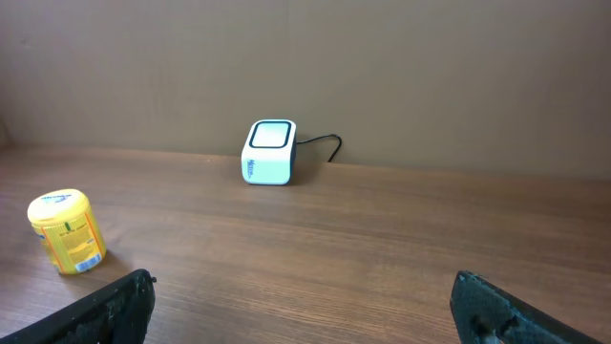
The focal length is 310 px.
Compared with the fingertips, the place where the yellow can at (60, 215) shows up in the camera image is higher.
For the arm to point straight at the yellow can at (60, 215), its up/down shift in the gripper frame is 113 millimetres down.
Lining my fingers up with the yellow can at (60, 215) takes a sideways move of 267 millimetres left.
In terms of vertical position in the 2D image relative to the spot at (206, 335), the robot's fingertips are further up.
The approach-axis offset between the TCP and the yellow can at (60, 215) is 211 millimetres.
